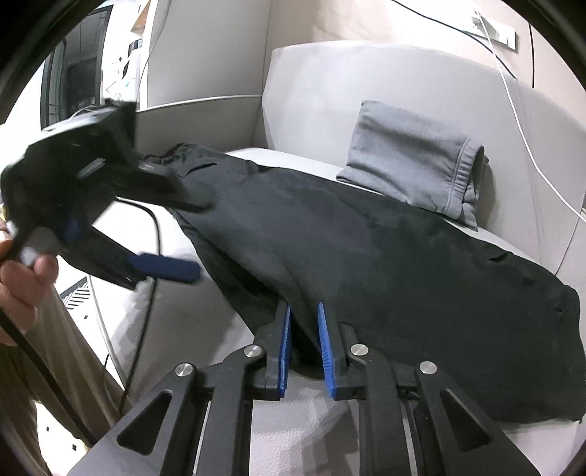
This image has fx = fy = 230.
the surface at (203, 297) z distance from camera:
17.4 cm.
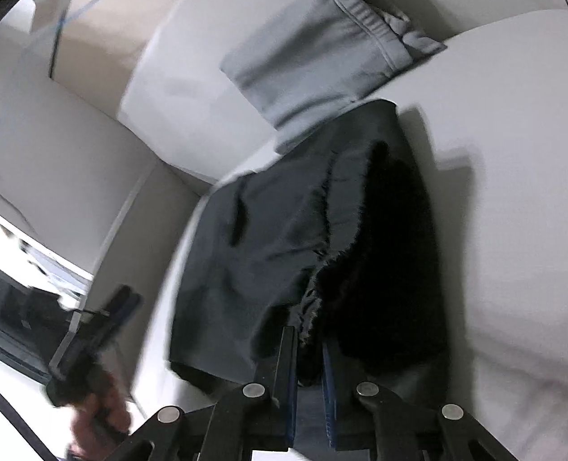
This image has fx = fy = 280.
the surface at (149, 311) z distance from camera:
60.8 cm.
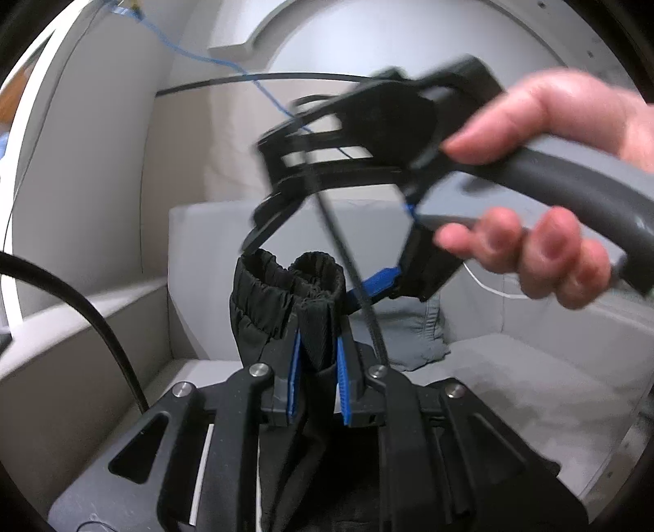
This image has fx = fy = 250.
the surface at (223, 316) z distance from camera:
66.0 cm.
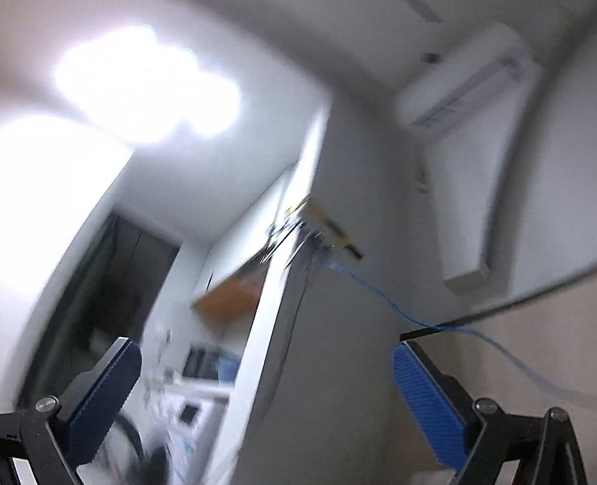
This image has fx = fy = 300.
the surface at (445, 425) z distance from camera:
6.8 cm.
